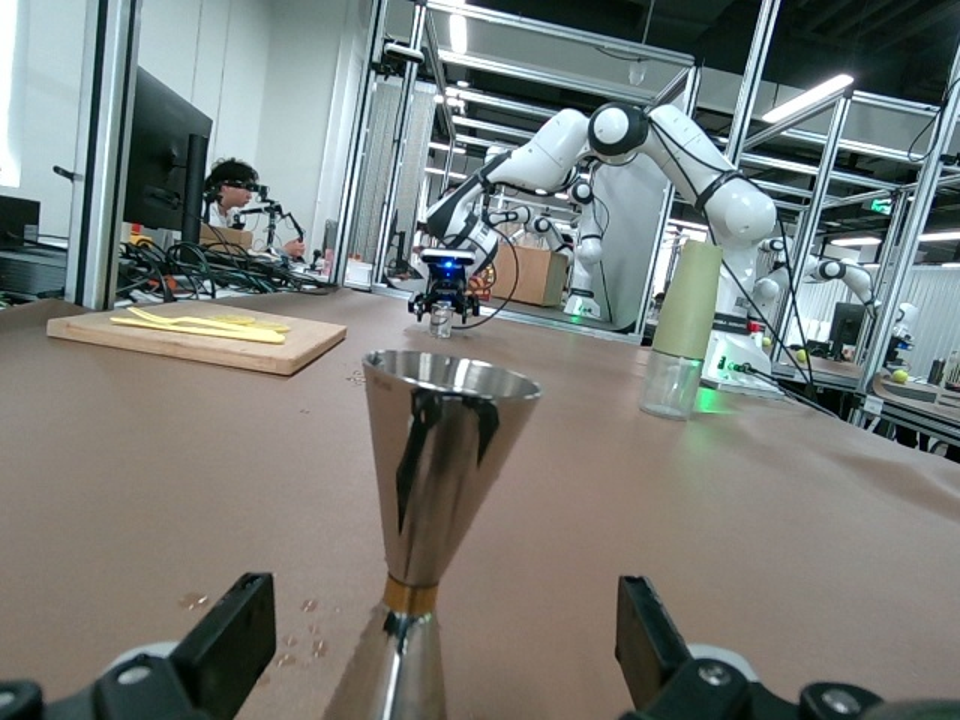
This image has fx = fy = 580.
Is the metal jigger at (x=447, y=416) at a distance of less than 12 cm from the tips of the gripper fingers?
yes
